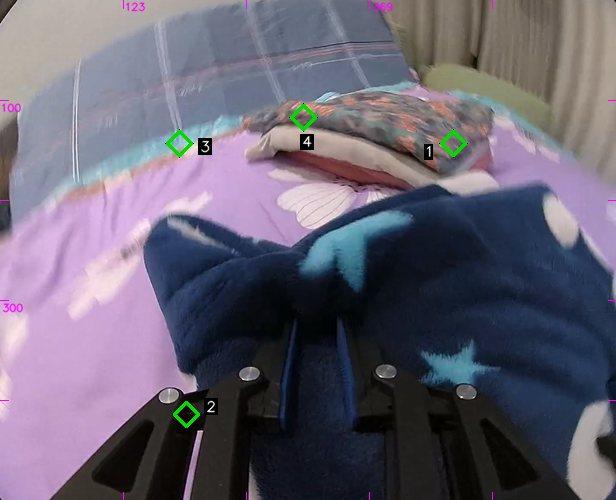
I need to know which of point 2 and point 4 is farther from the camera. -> Point 4 is further away.
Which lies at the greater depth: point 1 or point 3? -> The more distant is point 3.
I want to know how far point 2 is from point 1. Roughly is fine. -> About 252 millimeters.
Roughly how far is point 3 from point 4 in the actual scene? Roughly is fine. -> Roughly 419 millimeters in a straight line.
